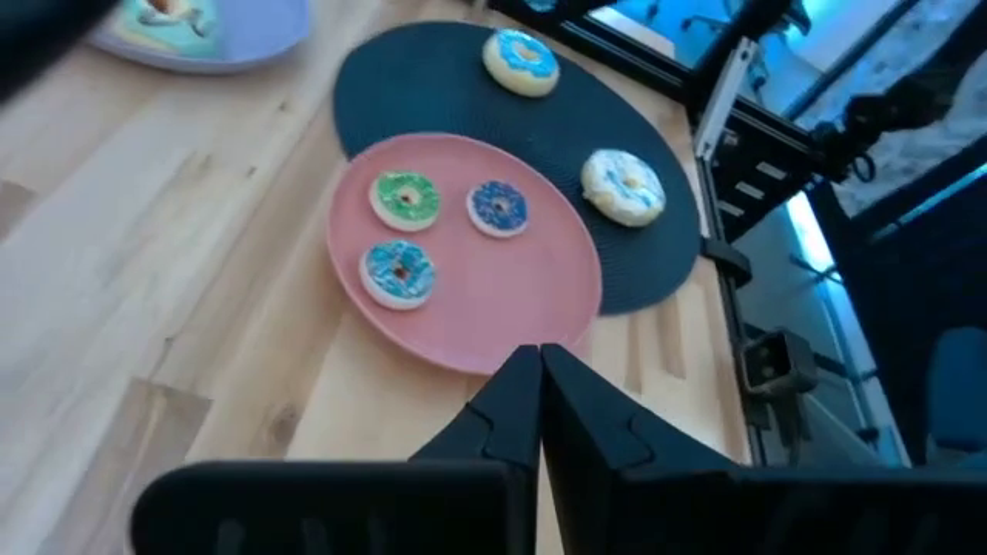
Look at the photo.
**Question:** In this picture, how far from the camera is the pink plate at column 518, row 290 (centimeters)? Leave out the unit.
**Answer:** 36.8

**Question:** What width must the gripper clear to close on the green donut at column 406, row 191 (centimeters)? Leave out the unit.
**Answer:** 4.5

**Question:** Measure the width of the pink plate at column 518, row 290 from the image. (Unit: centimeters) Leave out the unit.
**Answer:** 19.5

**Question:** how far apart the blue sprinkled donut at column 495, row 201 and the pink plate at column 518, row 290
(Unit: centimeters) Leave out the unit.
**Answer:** 7.4

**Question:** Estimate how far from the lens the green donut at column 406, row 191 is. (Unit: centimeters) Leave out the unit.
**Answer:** 35.7

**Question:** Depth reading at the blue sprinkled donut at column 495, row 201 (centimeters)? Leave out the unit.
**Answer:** 38.9

